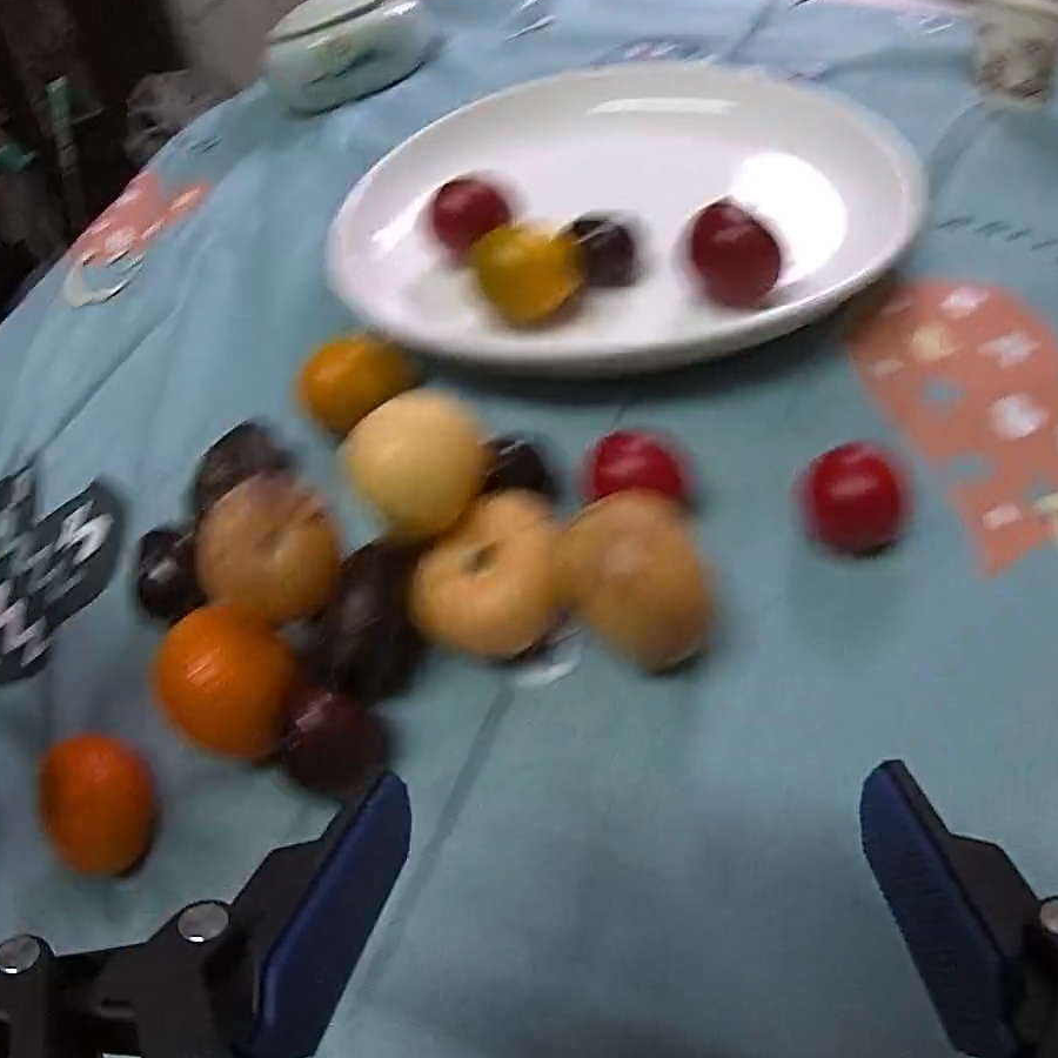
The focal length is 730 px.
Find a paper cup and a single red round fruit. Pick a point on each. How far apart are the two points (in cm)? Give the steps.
Paper cup: pixel (1015, 41), depth ≈ 31.0 cm
Single red round fruit: pixel (854, 496), depth ≈ 19.5 cm
Gap across the image ≈ 36.1 cm
Depth gap = 31.0 - 19.5 = 11.5 cm
Total distance = √(gap across the image² + depth gap²) = √(36.1² + 11.5²) = 37.9 cm
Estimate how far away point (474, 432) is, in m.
0.186
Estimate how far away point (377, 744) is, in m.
0.184
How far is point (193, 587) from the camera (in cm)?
21.5
